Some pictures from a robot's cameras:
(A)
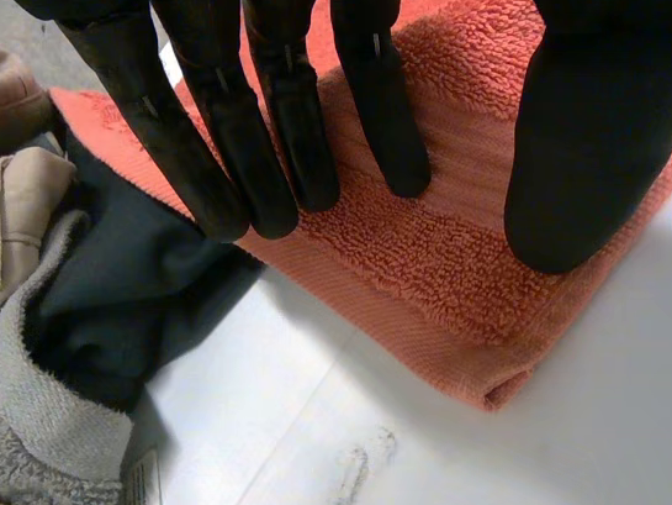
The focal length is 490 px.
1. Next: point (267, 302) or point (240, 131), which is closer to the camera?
point (240, 131)
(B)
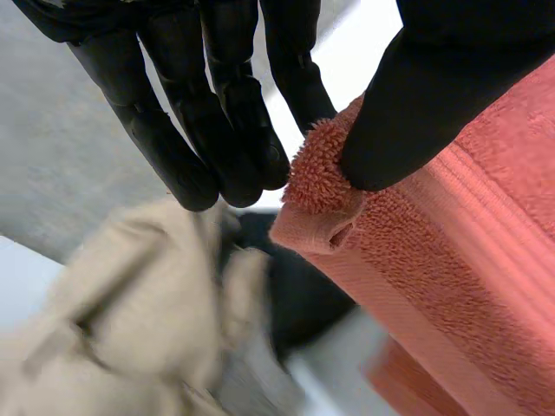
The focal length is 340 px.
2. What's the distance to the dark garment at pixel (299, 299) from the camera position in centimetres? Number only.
27.3
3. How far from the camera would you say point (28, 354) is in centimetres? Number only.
23.5
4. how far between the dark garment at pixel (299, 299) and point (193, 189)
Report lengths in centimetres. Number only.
18.1
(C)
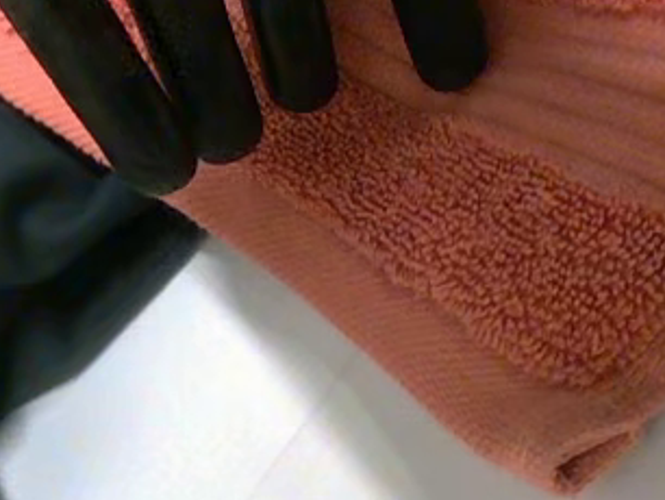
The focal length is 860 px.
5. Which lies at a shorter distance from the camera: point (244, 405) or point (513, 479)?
point (513, 479)
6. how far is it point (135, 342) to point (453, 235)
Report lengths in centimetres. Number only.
9.1
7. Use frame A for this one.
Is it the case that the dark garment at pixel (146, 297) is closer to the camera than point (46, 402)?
Nope
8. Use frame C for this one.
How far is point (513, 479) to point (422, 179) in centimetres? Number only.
5.0
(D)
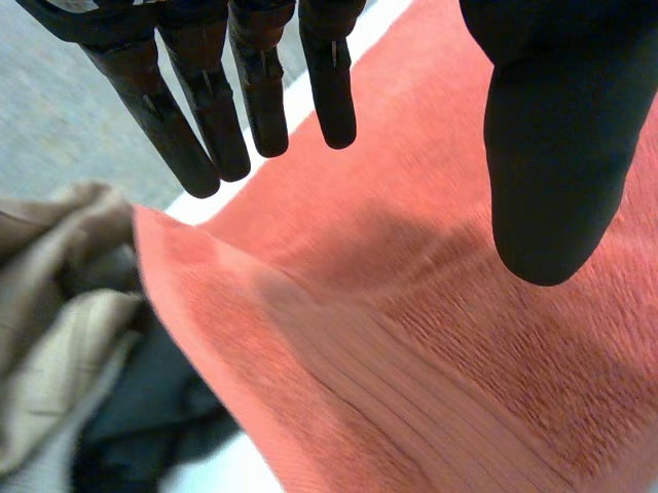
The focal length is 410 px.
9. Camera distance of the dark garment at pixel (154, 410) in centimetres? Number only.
18.1
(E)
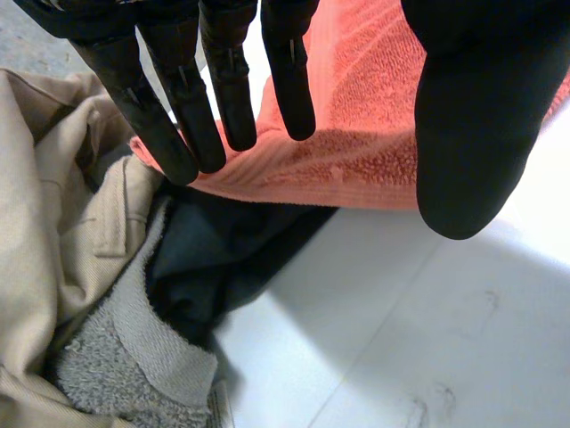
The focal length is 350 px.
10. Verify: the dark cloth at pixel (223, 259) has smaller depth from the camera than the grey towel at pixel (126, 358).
Nope
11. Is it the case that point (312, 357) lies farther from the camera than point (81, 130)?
Nope
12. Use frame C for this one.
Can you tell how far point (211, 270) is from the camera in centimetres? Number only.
19.0
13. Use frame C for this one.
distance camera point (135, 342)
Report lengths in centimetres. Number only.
19.4
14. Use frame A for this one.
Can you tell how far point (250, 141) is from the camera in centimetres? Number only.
11.4
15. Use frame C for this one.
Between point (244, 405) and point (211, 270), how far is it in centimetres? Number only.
4.0
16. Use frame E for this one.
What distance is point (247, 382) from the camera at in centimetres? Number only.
16.1
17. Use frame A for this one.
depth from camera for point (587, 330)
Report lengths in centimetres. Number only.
10.1
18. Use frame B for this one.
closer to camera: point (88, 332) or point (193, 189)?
point (193, 189)
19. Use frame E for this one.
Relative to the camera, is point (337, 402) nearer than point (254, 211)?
Yep
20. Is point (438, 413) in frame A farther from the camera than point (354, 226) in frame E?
Nope
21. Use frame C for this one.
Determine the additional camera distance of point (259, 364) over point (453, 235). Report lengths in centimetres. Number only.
3.2
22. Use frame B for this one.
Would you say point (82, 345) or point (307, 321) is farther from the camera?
point (307, 321)
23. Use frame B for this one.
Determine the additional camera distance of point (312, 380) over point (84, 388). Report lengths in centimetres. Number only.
5.8
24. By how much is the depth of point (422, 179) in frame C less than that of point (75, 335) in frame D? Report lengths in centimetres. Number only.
4.2
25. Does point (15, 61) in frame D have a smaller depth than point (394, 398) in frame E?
Nope
